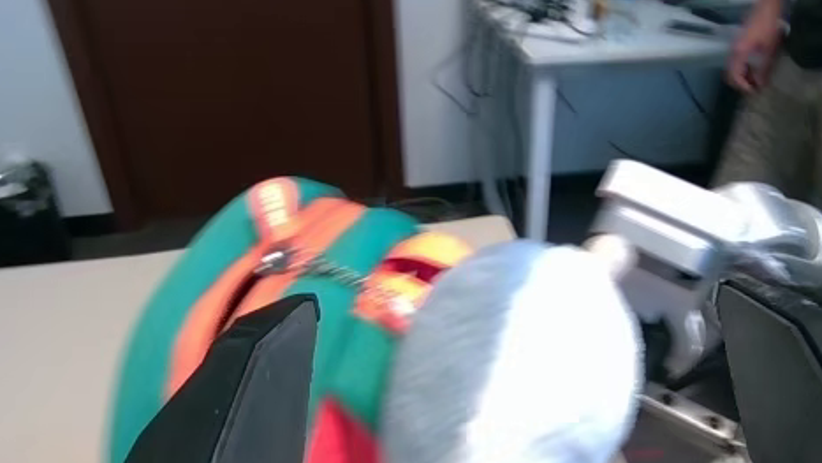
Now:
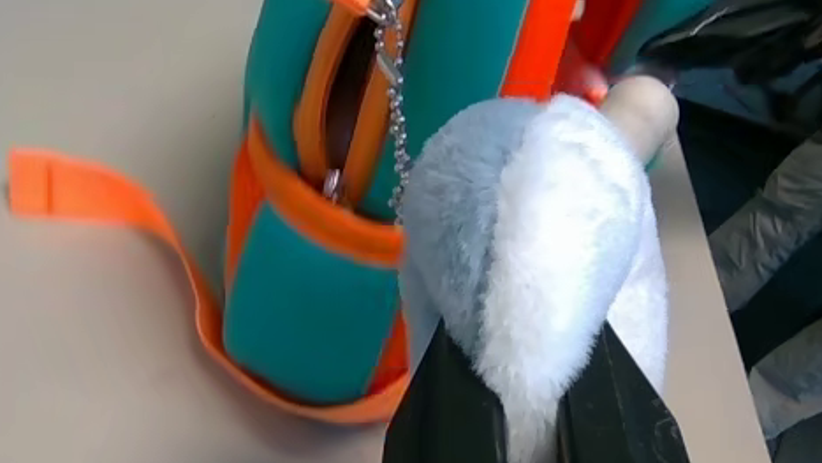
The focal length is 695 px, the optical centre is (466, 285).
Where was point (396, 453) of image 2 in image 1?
on the gripper
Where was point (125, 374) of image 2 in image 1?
out of view
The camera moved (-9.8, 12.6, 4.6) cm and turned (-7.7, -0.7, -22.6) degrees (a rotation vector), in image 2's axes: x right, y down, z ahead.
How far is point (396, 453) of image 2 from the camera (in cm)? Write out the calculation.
Match in image 1: it moves with the camera, so can't triangulate
Estimated depth ~ 8.9 cm
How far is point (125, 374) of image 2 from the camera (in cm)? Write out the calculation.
Match in image 1: out of view, so can't triangulate
Estimated depth ~ 25.5 cm
